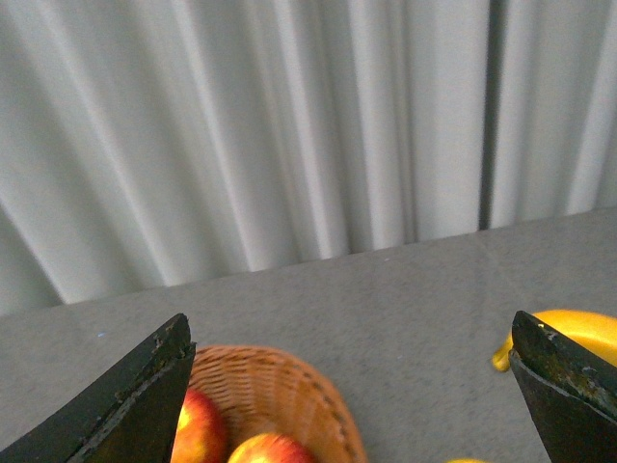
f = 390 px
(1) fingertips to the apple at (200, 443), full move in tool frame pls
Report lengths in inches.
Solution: Looks like 3.5 in left, 7.9 in down and 3.4 in forward.
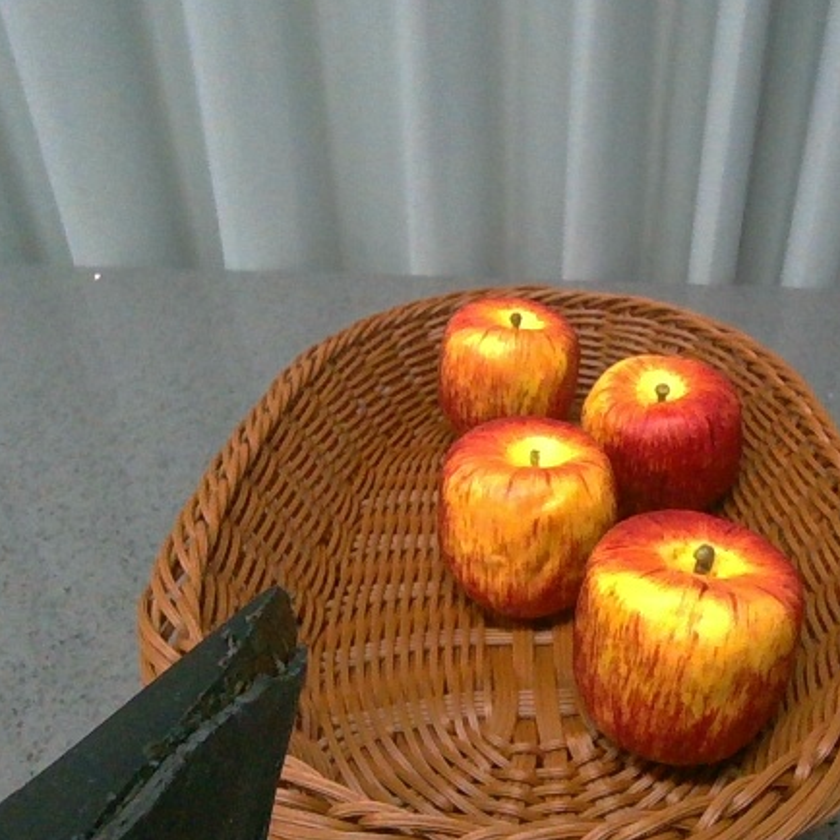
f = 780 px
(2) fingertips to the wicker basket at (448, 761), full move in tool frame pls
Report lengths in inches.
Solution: Looks like 1.5 in left, 5.4 in down and 3.0 in forward.
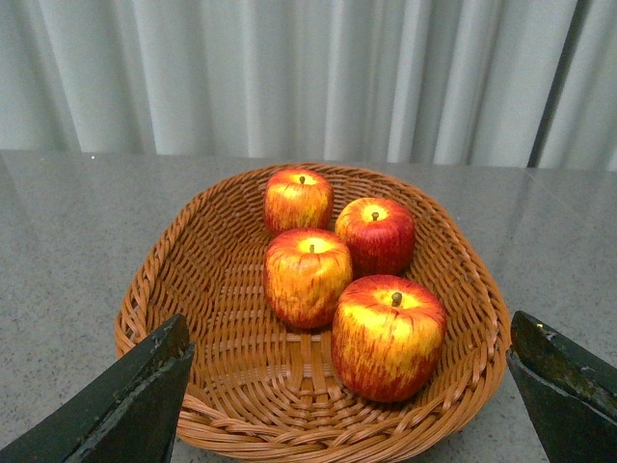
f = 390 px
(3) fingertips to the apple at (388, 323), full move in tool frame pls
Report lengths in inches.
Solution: Looks like 1.3 in right, 2.9 in down and 2.9 in forward.
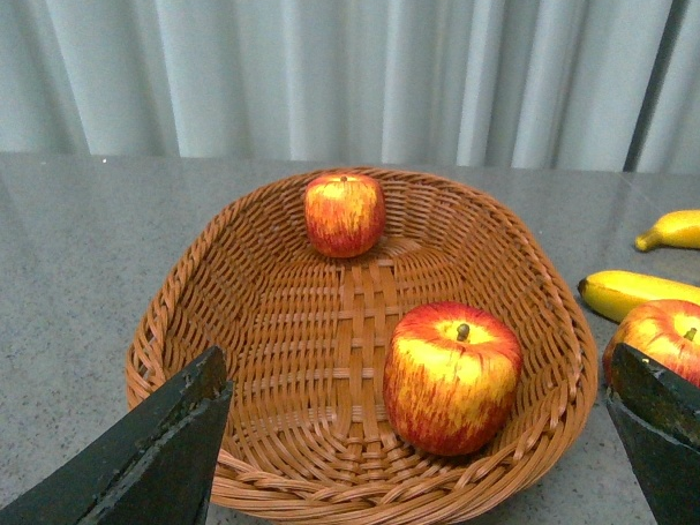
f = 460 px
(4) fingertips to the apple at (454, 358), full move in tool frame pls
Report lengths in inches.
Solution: Looks like 1.1 in right, 2.9 in down and 2.9 in forward.
